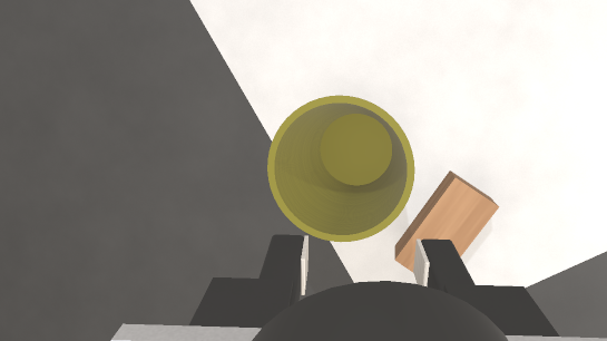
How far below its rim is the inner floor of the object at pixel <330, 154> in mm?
roughly 90 mm
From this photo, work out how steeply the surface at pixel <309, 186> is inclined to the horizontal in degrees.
roughly 85°
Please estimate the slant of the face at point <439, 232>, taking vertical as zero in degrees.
roughly 90°
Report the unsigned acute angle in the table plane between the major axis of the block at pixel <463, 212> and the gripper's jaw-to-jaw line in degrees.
roughly 59°
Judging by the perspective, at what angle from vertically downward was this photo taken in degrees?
roughly 15°
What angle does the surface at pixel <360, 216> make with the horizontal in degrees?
roughly 85°
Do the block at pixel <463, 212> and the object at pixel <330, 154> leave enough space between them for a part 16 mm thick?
yes
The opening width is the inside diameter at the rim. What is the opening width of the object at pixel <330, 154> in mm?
roughly 68 mm
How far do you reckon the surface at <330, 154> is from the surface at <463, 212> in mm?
roughly 99 mm
